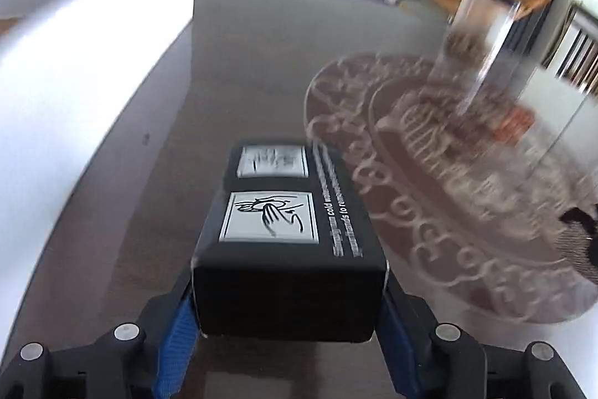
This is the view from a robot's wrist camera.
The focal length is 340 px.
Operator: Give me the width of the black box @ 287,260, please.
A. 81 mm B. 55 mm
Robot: B
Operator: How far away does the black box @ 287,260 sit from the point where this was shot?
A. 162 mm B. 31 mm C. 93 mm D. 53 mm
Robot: C
